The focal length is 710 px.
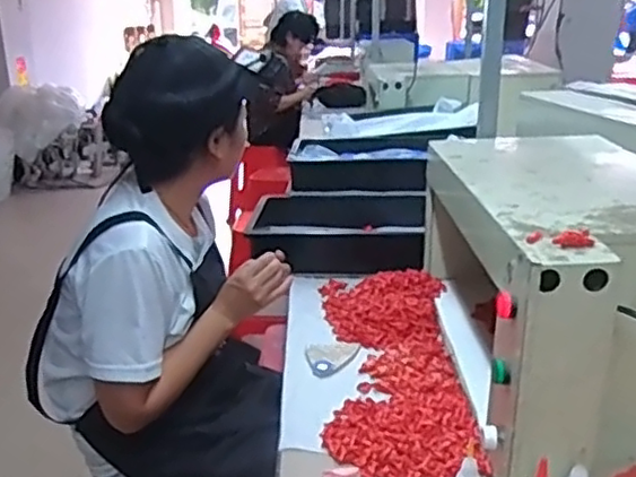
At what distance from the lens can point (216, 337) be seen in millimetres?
1078

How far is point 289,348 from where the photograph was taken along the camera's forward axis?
119.6 centimetres

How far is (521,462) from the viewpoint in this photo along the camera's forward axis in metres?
0.762

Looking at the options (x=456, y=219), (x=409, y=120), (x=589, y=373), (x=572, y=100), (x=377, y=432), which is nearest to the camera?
(x=589, y=373)

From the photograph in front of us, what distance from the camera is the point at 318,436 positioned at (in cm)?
90.9

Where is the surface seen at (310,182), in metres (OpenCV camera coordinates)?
(-0.027, -0.146, 1.905)

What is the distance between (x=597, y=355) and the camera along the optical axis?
0.745 meters

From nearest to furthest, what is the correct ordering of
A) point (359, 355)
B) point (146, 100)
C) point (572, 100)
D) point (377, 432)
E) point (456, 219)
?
1. point (377, 432)
2. point (146, 100)
3. point (359, 355)
4. point (456, 219)
5. point (572, 100)

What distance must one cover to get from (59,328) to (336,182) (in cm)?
99.3

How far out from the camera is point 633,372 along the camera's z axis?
0.769 meters

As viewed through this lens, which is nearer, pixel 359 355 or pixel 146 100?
pixel 146 100

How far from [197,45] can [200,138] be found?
14.2 cm

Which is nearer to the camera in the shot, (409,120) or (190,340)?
(190,340)

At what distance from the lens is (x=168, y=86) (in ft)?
3.321

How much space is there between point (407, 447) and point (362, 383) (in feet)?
0.614

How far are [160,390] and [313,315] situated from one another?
36.5 centimetres

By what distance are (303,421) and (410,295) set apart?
0.416 meters

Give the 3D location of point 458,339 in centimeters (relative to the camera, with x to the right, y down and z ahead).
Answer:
(22.1, 16.4, 116.7)

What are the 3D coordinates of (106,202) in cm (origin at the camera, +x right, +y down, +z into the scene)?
(-32.4, -5.4, 106.4)

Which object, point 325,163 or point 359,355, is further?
point 325,163

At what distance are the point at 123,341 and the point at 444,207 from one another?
714 mm

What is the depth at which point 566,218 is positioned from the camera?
855 millimetres

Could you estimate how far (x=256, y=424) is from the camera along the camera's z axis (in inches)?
44.22
